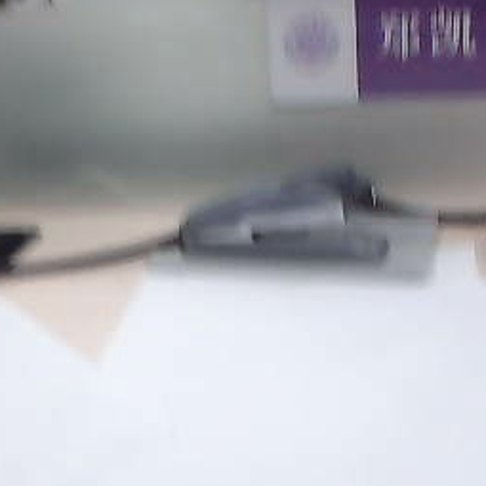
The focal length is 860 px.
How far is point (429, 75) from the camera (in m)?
0.563
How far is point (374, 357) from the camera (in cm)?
44.8
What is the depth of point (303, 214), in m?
0.544
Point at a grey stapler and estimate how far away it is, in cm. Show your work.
Pixel: (323, 216)
Edge pixels: (204, 205), (436, 226)
Span in pixels = sqrt((436 - 204)^2 + (226 - 205)^2) = 233 px
True span ≈ 15.4 cm
Depth = focal length * true span / span in pixels = 860 * 15.4 / 233 = 56.8 cm
